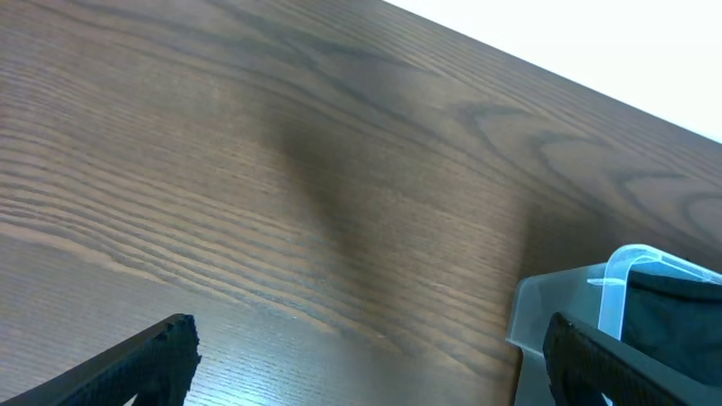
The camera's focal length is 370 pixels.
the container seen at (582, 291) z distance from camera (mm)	267
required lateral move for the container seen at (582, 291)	right
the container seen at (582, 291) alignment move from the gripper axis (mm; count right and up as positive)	(161, -103)
